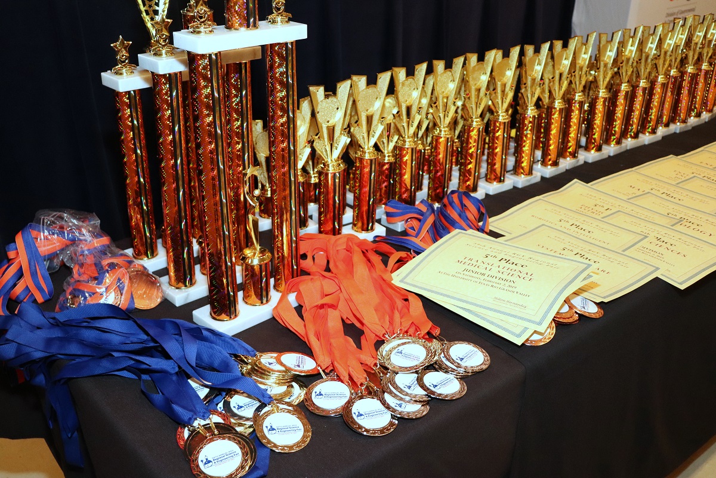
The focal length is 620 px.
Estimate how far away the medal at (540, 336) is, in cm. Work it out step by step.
Edge pixels: (524, 344), (555, 323)
Actual size: about 5.3 cm
Apparent size = sqrt((555 - 524)^2 + (344 - 323)^2) = 37 px
Depth = focal length * actual size / apparent size = 620 * 5.3 / 37 = 88.8 cm
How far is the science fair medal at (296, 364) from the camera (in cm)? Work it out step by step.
Edge pixels: (275, 359), (317, 367)
Actual size: about 5.7 cm
Apparent size = sqrt((317 - 275)^2 + (367 - 359)^2) = 43 px
Depth = focal length * actual size / apparent size = 620 * 5.7 / 43 = 82.2 cm
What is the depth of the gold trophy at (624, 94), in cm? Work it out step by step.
Edge pixels: (636, 26), (614, 147)
Actual size: about 31.5 cm
Apparent size = sqrt((636 - 614)^2 + (147 - 26)^2) = 123 px
Depth = focal length * actual size / apparent size = 620 * 31.5 / 123 = 158.8 cm
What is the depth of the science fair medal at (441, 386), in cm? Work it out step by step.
Edge pixels: (417, 378), (465, 392)
Actual size: about 6.6 cm
Apparent size = sqrt((465 - 417)^2 + (392 - 378)^2) = 50 px
Depth = focal length * actual size / apparent size = 620 * 6.6 / 50 = 81.8 cm
